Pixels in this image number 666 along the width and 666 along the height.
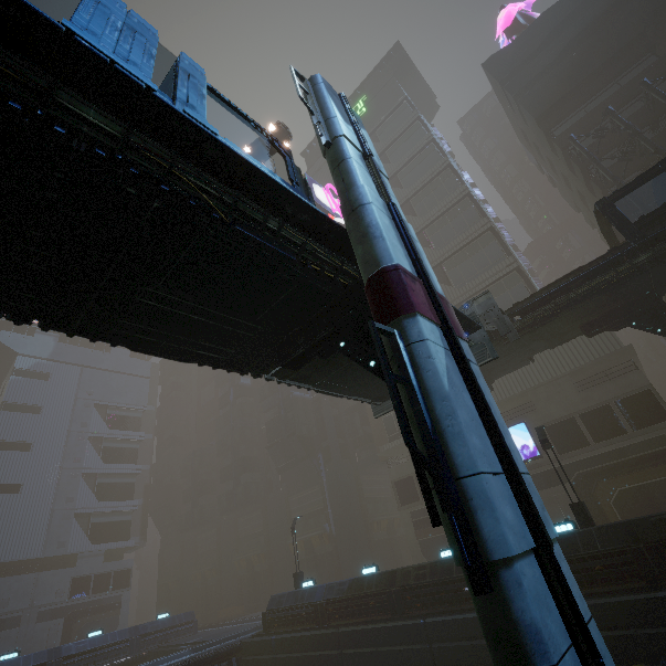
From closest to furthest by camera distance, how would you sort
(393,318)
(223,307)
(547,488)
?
(393,318)
(223,307)
(547,488)

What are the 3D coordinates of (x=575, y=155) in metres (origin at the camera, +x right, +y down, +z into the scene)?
(20.59, -15.05, 29.69)

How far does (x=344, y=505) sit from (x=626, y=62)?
4960cm

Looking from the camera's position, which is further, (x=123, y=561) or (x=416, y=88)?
(x=416, y=88)

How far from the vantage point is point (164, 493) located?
214 ft

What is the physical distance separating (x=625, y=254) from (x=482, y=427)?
649 inches

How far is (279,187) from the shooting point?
6.55 m

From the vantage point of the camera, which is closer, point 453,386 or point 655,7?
point 453,386

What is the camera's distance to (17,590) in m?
46.1

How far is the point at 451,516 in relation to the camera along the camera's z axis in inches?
160

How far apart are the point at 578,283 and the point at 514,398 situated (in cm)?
1677

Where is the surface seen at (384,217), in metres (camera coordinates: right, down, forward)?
(1.10, -2.44, 7.43)

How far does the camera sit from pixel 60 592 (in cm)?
4870

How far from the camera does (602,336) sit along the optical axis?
2798 cm

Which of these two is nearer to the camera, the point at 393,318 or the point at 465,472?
the point at 465,472

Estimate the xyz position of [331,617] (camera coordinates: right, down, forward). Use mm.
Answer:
(-51, 17448, 21562)

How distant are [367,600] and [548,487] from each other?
17.2m

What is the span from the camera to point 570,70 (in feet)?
103

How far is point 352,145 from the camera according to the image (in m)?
9.02

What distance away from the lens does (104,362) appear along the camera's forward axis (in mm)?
68635

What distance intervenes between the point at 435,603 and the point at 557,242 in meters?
73.2

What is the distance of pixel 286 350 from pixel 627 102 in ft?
122

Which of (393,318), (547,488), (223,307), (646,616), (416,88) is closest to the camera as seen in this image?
(393,318)
